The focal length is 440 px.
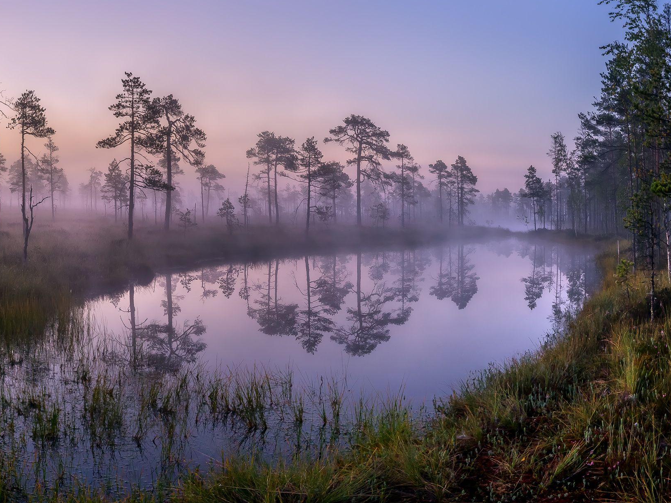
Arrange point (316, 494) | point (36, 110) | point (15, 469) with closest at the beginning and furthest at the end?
point (316, 494) → point (15, 469) → point (36, 110)

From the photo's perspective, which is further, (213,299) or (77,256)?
(77,256)

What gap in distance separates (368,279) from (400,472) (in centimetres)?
2076

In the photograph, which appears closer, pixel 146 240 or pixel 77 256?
pixel 77 256

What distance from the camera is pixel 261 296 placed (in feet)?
64.5

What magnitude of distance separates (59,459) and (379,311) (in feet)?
40.3

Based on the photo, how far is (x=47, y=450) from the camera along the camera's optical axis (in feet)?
19.2

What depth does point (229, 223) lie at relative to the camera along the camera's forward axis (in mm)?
43221

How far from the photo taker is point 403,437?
215 inches

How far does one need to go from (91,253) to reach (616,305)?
2537 cm

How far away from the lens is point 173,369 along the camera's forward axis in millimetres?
9589

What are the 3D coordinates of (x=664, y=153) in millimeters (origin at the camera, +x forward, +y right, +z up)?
(16447, 11948, 3584)

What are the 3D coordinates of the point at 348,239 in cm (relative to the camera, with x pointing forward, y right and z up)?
(5040, 145, 137)

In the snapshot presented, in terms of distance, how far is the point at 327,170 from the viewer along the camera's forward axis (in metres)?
46.0

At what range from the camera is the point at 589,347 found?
8565mm

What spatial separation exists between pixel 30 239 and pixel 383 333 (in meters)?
28.5

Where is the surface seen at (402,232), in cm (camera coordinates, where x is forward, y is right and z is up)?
(5866, 885, 256)

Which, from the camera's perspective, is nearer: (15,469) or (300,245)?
(15,469)

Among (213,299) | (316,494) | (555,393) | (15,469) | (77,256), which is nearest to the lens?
(316,494)

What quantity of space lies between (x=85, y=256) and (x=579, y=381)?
24932mm

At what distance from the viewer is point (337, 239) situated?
49710 millimetres

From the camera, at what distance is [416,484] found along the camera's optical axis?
4.33 meters

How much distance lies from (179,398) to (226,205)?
36.5m
